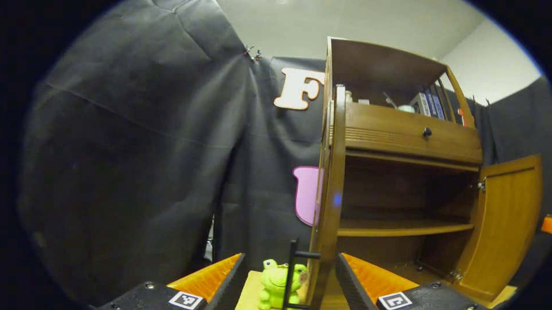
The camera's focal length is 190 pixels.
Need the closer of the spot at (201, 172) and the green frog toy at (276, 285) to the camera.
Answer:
green frog toy at (276, 285)
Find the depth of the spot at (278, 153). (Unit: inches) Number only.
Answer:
32.9
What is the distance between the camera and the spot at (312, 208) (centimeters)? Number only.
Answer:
74.7
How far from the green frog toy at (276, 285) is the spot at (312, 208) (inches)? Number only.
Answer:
16.3
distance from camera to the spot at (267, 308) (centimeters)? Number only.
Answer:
39.4
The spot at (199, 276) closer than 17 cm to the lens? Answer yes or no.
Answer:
yes
